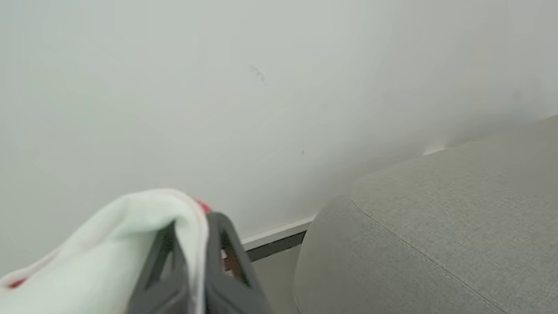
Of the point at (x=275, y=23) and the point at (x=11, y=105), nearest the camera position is the point at (x=11, y=105).
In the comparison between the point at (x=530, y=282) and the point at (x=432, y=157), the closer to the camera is the point at (x=530, y=282).
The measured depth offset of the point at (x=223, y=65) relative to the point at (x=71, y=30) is 16.4 cm.
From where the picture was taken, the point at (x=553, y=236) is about 53.4 cm away.
